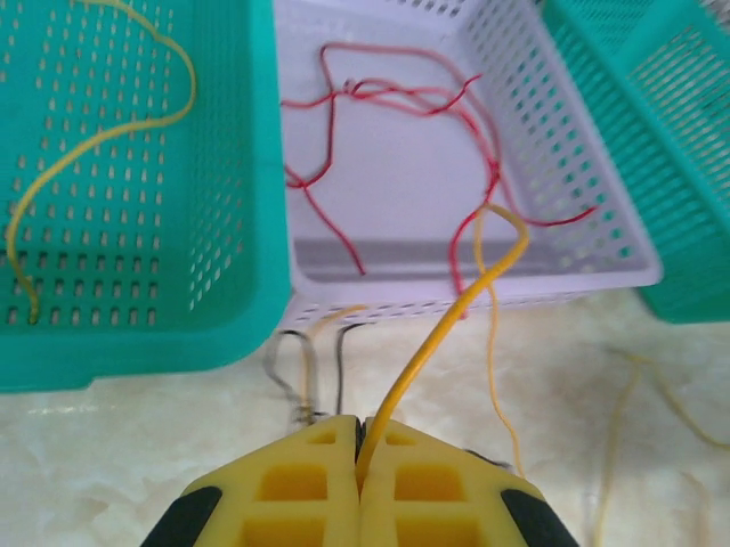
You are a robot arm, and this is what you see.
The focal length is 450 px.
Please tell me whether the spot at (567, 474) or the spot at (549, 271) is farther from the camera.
Depth comparison of the spot at (567, 474) and the spot at (549, 271): the farther is the spot at (549, 271).
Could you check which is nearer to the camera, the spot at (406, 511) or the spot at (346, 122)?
From the camera's viewpoint, the closer of the spot at (406, 511) and the spot at (346, 122) is the spot at (406, 511).
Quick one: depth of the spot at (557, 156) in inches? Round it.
The spot at (557, 156) is at a depth of 14 inches.
